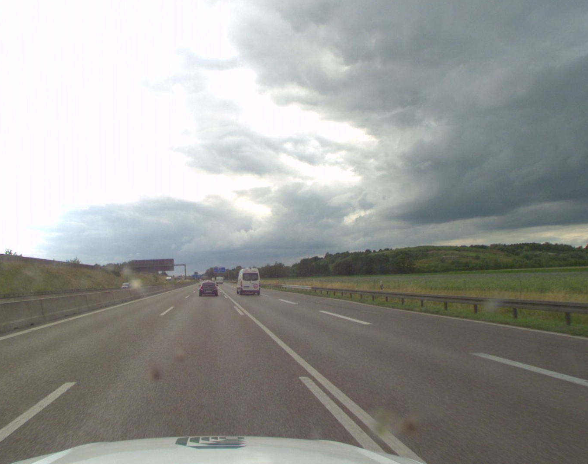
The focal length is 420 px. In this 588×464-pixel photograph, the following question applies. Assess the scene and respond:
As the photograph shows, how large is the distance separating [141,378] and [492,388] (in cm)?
511

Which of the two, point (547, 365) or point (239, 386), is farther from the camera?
point (547, 365)

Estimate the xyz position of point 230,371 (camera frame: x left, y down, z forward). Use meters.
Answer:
(1.10, 2.35, 6.93)

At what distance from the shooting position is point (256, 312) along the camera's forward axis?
19.9 meters

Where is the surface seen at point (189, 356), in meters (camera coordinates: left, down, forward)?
(2.15, 2.51, 8.18)

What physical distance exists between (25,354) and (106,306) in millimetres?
16819

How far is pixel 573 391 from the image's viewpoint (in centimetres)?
635

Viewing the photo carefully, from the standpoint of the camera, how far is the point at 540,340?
37.1ft

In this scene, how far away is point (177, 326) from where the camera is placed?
1361 centimetres

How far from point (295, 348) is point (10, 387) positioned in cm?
591

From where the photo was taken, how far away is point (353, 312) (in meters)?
20.2

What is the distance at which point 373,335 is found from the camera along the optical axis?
12.0m

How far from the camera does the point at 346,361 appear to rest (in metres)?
8.16

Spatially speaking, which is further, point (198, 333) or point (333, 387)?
point (198, 333)

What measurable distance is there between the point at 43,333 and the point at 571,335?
47.6 feet

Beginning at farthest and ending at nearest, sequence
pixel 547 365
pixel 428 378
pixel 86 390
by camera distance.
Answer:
pixel 547 365
pixel 428 378
pixel 86 390

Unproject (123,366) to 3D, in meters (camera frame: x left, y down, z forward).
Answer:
(3.15, 2.43, 7.10)

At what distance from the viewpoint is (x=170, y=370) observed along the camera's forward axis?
22.4 ft

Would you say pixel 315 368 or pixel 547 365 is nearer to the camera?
pixel 315 368

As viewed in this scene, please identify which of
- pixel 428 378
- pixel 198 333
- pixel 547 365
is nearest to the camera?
pixel 428 378

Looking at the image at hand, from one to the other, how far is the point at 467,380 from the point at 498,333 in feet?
21.3

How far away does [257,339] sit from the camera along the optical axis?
10.9m

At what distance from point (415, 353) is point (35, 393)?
732 cm
